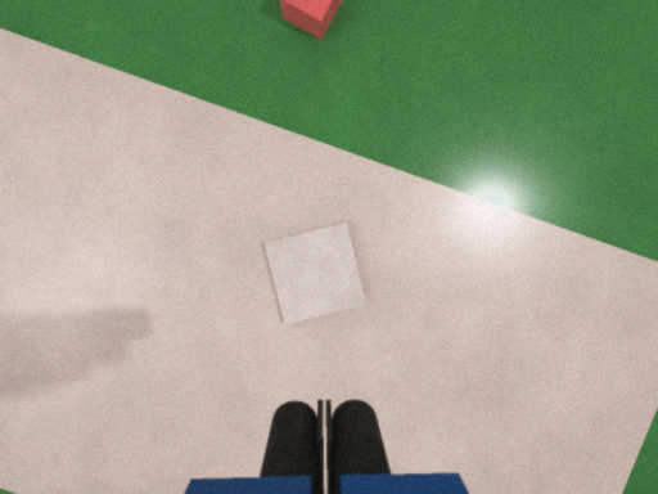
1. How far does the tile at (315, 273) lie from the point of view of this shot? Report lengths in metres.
Looking through the camera, the tile at (315, 273) is about 0.347 m away.
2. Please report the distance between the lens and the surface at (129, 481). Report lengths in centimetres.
The surface at (129, 481) has a depth from the camera of 36.5 cm.
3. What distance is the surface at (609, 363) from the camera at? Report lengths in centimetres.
The depth of the surface at (609, 363) is 36.0 cm.
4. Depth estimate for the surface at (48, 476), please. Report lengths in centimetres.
From the lens, the surface at (48, 476) is about 36.4 cm away.
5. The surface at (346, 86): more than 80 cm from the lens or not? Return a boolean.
false
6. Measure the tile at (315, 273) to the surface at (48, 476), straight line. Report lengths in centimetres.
The actual distance between the tile at (315, 273) and the surface at (48, 476) is close to 27.3 cm.
